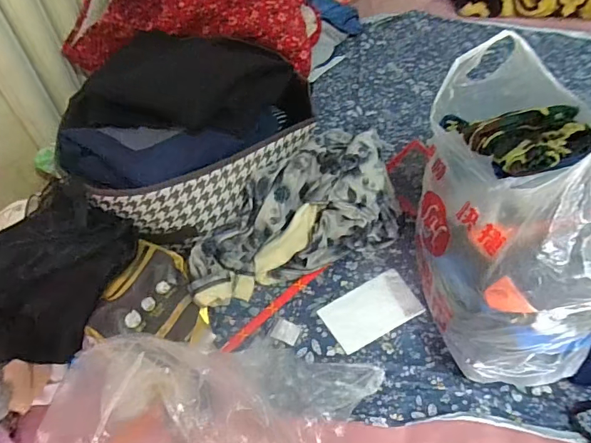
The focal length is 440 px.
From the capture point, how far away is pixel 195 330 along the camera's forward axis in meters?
0.584

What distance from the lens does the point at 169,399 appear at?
1.469 ft

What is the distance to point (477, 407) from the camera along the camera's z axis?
58.7 centimetres

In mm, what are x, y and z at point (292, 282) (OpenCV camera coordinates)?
(-6, 99, 708)

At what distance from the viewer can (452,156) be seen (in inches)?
23.19

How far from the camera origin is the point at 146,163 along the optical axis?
665 mm

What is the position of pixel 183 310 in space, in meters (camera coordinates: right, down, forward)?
(-0.151, 0.120, 0.586)

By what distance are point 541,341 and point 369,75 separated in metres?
0.766

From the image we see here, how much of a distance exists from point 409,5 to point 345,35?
0.281 meters

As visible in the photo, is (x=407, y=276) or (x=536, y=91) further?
(x=407, y=276)

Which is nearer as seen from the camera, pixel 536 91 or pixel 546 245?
pixel 546 245

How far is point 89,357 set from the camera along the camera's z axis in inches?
20.19

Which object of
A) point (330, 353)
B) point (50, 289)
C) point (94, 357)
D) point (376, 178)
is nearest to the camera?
point (94, 357)

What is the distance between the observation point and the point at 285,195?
0.654 m

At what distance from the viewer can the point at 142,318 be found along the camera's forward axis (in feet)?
1.849

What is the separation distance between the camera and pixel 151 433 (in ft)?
1.472

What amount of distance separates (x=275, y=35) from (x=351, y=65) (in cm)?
29.1

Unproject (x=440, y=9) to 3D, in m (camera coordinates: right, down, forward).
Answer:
(0.421, -0.617, 1.267)

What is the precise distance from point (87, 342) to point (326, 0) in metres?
0.987

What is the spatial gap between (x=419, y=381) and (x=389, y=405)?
0.060 meters

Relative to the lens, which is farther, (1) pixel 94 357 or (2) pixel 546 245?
(1) pixel 94 357

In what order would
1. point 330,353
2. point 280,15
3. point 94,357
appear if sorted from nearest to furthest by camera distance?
point 94,357
point 330,353
point 280,15

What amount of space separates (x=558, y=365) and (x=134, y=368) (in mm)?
518
